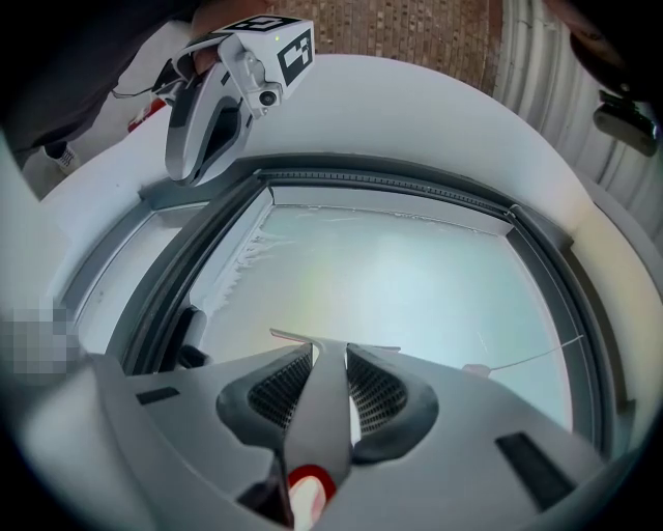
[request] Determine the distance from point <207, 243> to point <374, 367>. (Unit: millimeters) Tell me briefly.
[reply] My estimate is 272 mm.
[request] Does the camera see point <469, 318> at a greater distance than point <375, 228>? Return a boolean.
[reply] false
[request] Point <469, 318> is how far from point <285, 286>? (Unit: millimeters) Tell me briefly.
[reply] Roughly 307 mm.
